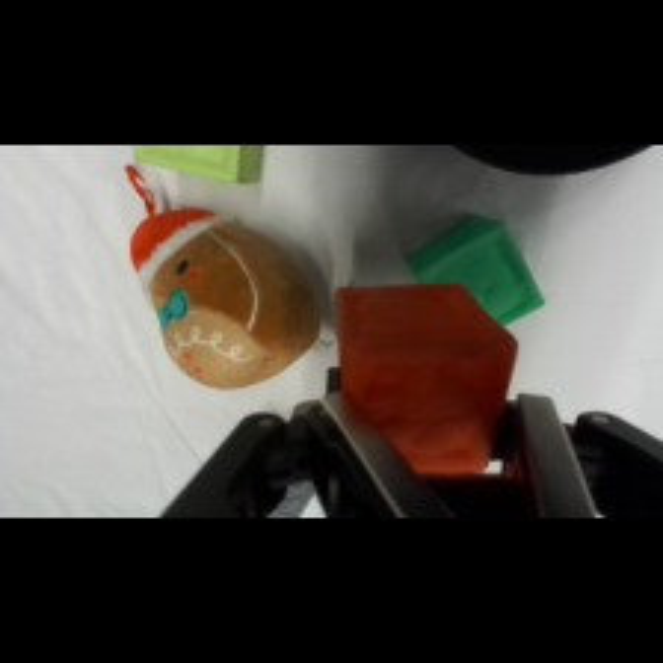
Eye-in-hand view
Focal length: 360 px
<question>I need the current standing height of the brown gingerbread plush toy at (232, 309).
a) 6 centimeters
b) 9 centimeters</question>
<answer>b</answer>
